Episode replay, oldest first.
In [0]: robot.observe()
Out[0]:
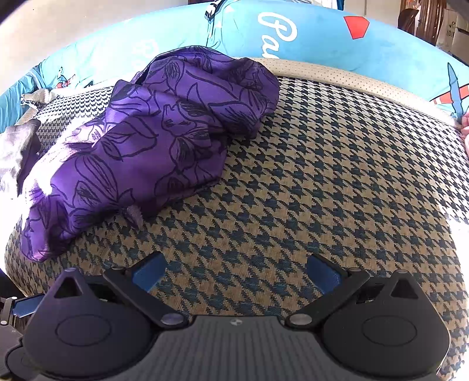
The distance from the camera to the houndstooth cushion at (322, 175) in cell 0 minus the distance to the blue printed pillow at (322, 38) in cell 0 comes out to -3 in.
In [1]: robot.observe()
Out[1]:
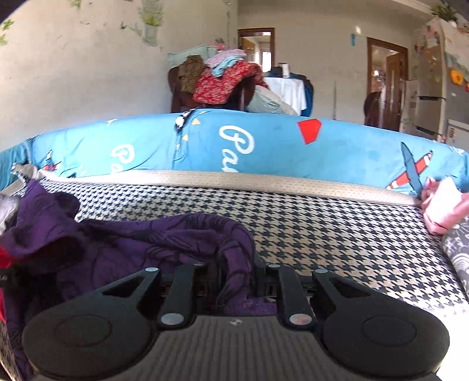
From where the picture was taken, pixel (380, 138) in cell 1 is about 17 in away.
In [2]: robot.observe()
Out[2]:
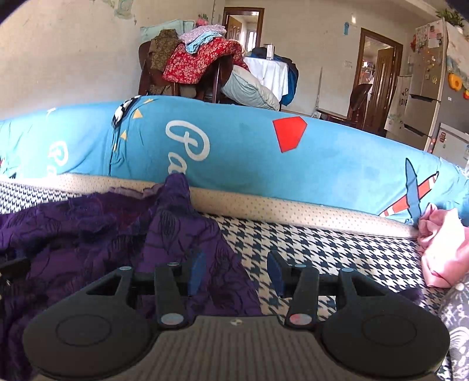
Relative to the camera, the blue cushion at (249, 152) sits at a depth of 14 in.
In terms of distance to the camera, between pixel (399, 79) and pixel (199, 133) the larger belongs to pixel (399, 79).
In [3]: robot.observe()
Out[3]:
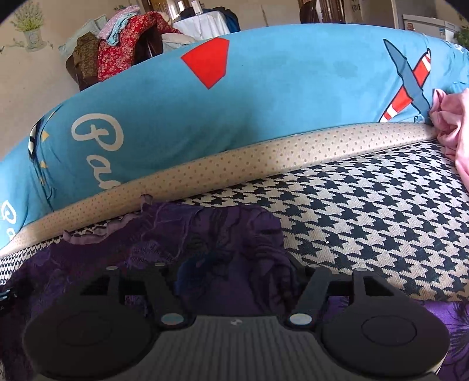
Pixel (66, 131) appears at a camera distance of 9 in.
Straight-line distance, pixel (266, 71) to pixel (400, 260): 9 in.
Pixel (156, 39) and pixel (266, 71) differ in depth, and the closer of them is pixel (266, 71).
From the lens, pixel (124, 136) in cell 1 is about 21 in away.
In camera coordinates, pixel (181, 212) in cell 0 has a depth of 9 in.
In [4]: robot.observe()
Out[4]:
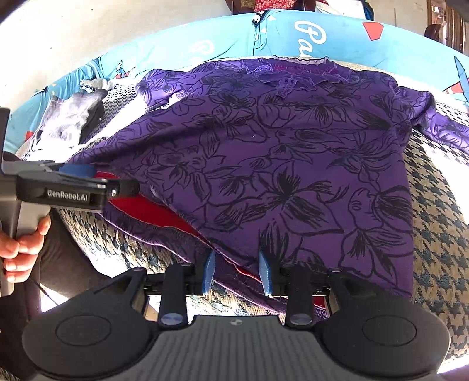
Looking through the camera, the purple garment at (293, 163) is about 8 in away.
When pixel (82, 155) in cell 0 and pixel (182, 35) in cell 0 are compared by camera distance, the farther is pixel (182, 35) in cell 0.
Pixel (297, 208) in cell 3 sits 8 in from the camera.
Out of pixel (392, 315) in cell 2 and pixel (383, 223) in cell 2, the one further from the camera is pixel (383, 223) in cell 2.
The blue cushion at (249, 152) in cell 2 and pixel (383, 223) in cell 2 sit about 11 in from each other.
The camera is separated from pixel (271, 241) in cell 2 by 13 in.
